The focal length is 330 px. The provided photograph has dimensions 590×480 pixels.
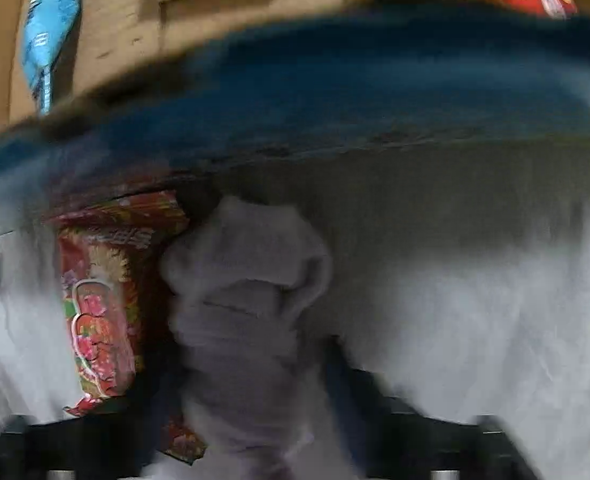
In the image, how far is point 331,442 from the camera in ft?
0.418

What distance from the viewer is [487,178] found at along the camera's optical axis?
4.42 inches

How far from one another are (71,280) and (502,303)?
0.589 feet

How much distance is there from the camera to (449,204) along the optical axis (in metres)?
0.115

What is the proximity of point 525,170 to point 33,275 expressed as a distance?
25.1cm

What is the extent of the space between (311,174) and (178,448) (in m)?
0.120

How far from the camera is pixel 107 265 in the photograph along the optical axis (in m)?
0.105

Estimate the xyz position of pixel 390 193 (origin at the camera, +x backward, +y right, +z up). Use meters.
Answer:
(-0.118, 0.035, 0.017)

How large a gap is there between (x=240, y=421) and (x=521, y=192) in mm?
139

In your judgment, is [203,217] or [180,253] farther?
[203,217]

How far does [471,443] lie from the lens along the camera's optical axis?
65 mm

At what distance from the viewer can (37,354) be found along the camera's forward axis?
14.9cm

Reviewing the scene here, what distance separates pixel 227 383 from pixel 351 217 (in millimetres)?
74

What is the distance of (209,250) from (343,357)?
0.057m

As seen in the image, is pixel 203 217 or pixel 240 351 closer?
pixel 240 351

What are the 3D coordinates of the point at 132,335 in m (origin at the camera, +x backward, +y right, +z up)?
(-0.105, -0.058, -0.034)

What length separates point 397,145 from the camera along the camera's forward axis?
4.55 inches

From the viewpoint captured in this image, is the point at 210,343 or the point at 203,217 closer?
the point at 210,343

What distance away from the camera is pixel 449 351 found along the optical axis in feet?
0.389

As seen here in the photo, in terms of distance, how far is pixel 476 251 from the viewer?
0.377 ft

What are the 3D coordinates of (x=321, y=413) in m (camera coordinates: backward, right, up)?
(-0.127, 0.013, -0.074)
